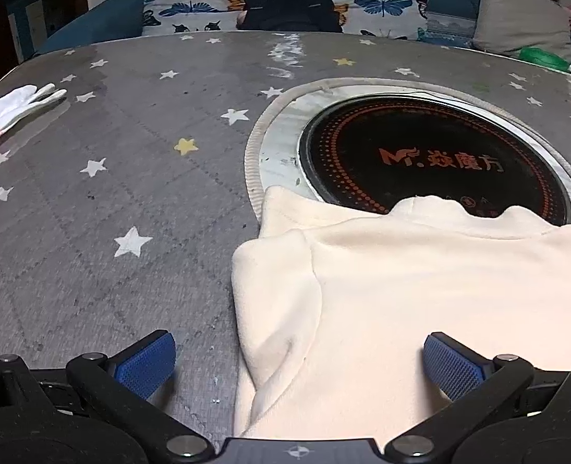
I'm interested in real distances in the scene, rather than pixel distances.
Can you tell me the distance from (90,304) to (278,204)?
122 millimetres

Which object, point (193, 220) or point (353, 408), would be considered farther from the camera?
point (193, 220)

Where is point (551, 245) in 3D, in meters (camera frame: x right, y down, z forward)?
(0.181, 0.008, 0.219)

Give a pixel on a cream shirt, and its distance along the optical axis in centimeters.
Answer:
(442, 292), 19.3 centimeters

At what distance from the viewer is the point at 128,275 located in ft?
0.672

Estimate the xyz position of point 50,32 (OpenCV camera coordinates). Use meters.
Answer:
(-2.116, -1.787, 2.663)

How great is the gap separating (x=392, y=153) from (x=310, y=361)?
0.674 feet

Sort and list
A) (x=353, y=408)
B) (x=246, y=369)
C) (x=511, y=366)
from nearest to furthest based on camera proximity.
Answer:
(x=511, y=366) < (x=353, y=408) < (x=246, y=369)

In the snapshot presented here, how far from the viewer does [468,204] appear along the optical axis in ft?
0.865

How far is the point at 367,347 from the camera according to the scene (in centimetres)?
16.4

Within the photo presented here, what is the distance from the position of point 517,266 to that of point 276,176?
0.572 ft

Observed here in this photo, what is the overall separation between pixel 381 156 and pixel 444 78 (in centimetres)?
21.5

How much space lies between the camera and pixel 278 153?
296 millimetres

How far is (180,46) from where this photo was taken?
484 mm

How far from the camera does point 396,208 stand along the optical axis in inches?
9.54

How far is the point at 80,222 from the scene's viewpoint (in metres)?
0.234

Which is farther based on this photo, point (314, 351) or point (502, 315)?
point (502, 315)

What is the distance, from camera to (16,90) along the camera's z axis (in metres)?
0.359
